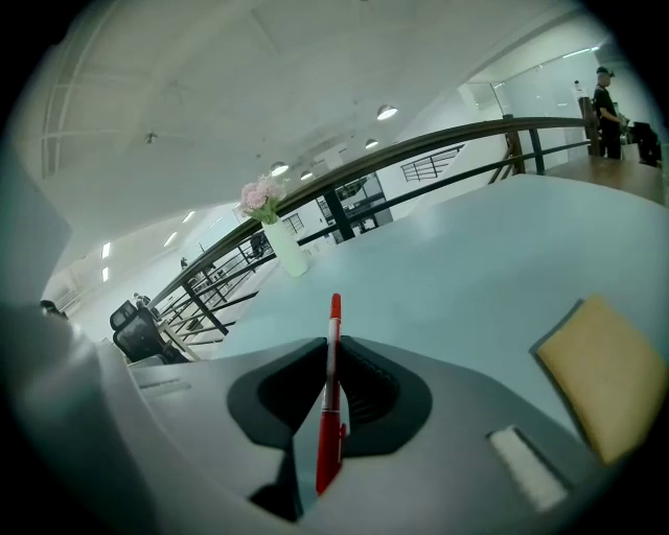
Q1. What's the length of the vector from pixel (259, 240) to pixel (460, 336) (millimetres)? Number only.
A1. 5342

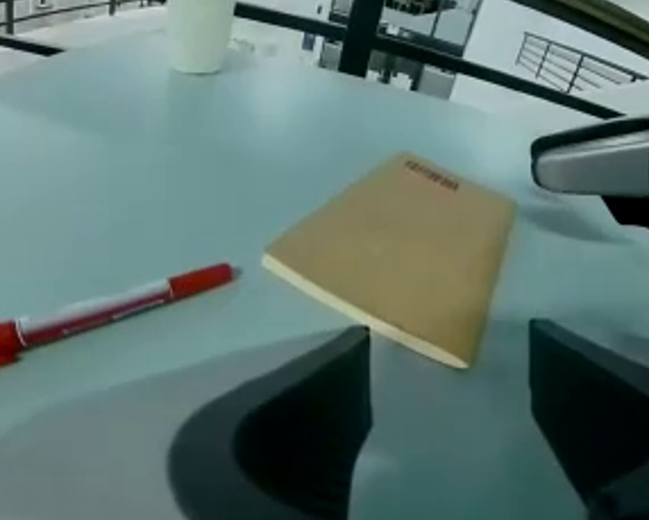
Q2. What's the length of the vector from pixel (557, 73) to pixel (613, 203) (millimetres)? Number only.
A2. 6488

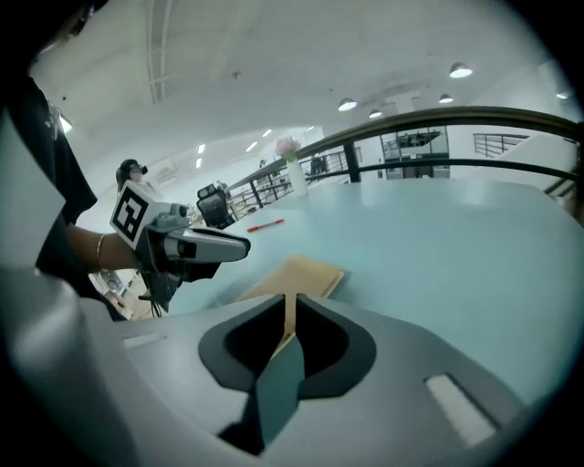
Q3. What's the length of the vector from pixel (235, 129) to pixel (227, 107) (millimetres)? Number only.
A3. 557

